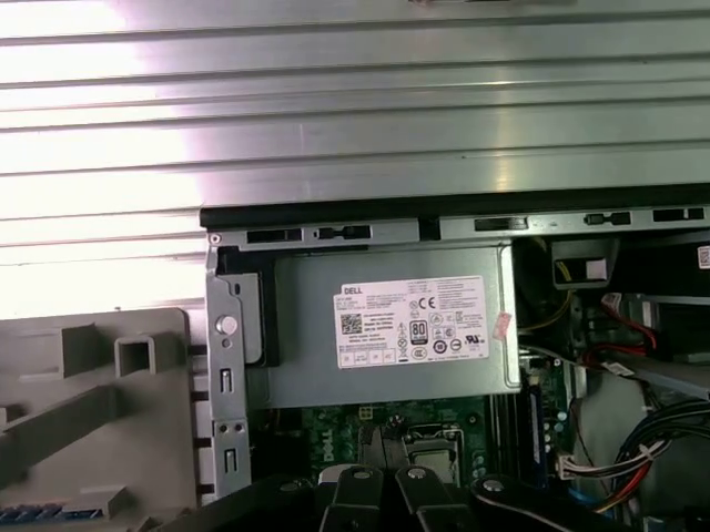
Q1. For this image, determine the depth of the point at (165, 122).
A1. About 38.1 centimetres.

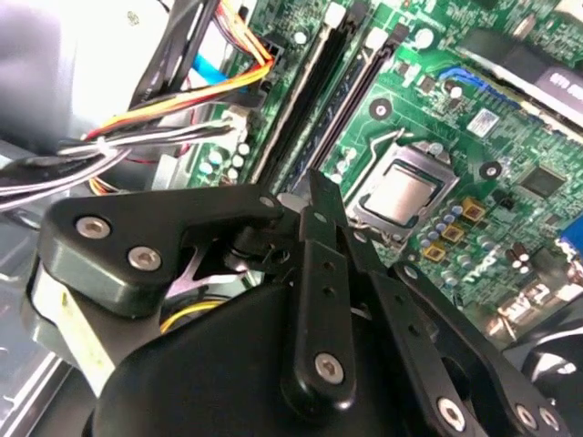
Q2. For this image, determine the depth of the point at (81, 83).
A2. About 21.7 centimetres.

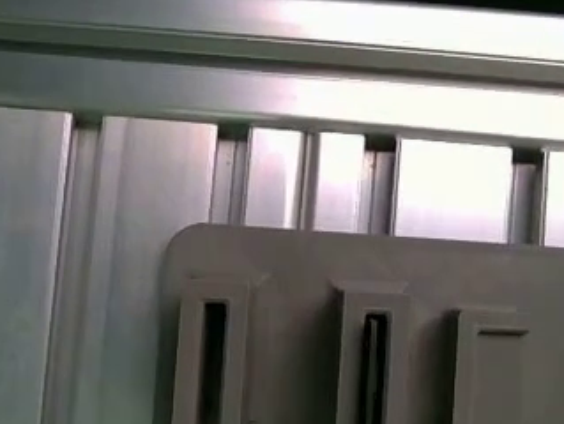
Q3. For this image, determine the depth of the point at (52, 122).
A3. About 18.7 centimetres.

